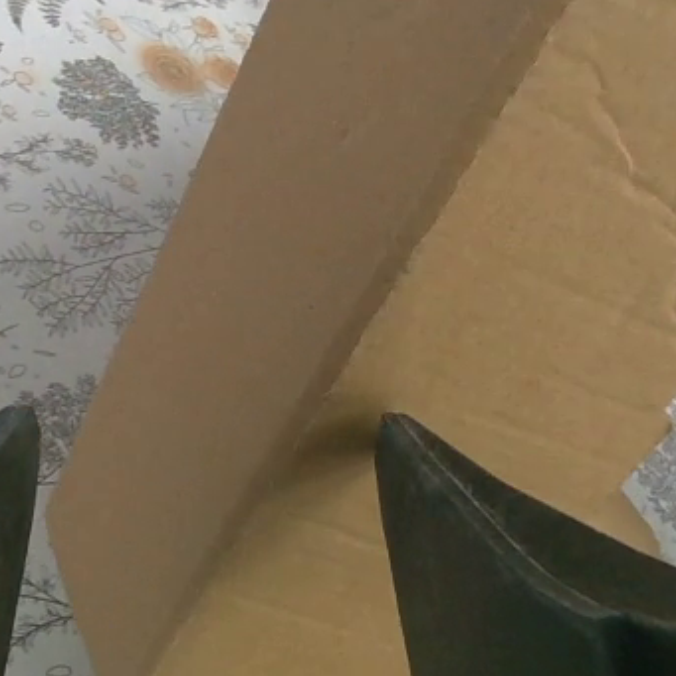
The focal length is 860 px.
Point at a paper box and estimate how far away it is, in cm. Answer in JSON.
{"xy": [526, 171], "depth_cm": 13.2}
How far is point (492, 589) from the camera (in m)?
0.088
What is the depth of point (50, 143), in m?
0.404
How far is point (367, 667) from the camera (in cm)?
18.5
